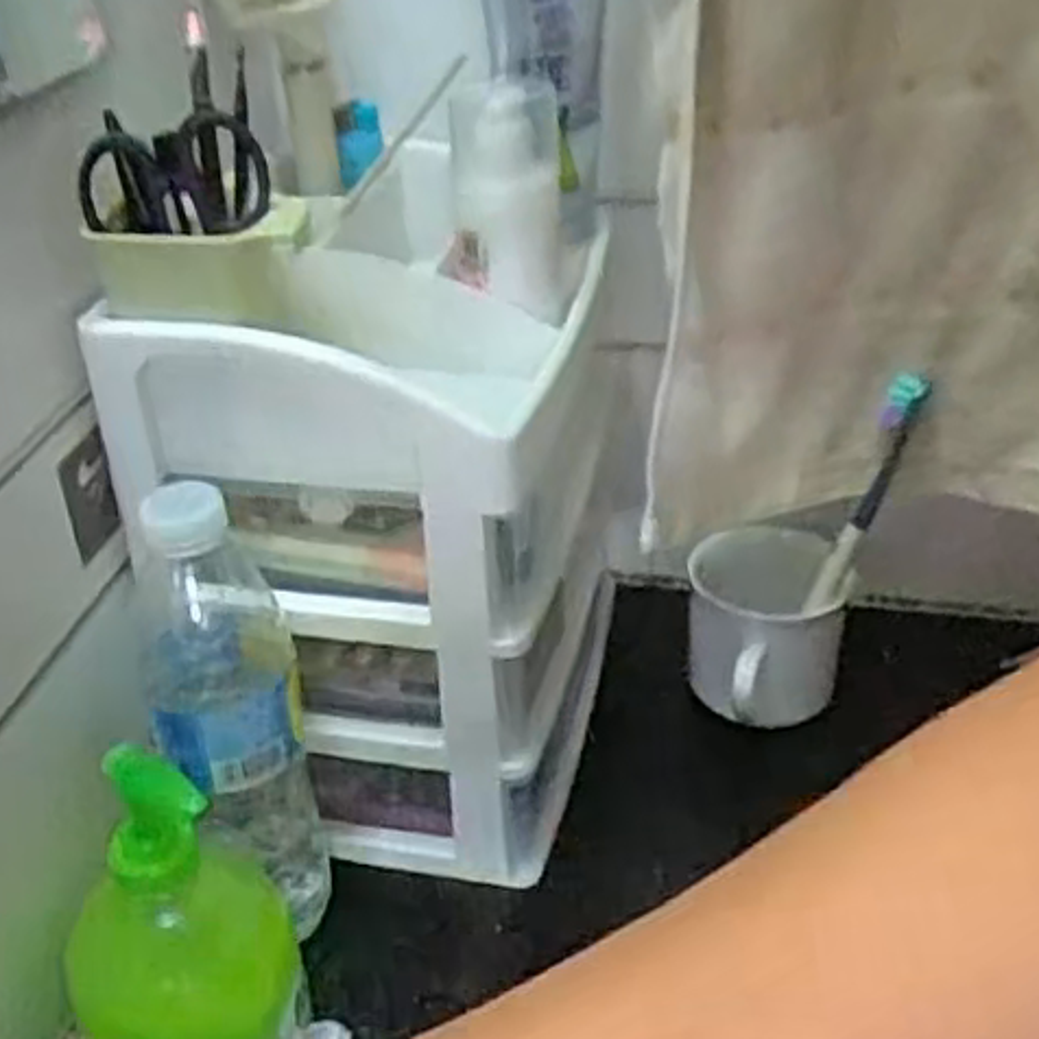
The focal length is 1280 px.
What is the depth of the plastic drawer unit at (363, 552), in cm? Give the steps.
Edge pixels: (93, 308), (534, 883)
Physical span ~ 31.7 cm
Span in pixels = sqrt((534 - 93)**2 + (883 - 308)**2) = 725 px
Distance from the camera = focal length * physical span / span in pixels = 1280 * 31.7 / 725 = 56.0 cm
